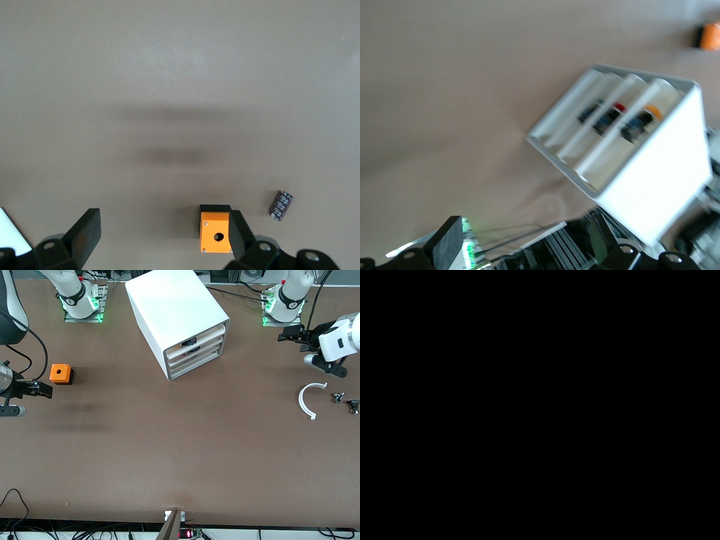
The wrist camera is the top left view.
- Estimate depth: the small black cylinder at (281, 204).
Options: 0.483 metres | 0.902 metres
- 0.483 metres
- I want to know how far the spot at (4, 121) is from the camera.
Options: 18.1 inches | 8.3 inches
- 18.1 inches
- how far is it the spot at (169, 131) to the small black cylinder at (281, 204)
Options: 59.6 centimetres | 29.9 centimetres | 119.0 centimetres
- 29.9 centimetres
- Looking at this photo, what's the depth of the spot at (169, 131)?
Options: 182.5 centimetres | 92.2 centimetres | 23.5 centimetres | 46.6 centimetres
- 46.6 centimetres
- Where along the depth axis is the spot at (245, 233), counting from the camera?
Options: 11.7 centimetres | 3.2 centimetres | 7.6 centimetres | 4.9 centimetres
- 11.7 centimetres
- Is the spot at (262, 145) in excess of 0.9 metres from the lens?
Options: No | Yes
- No
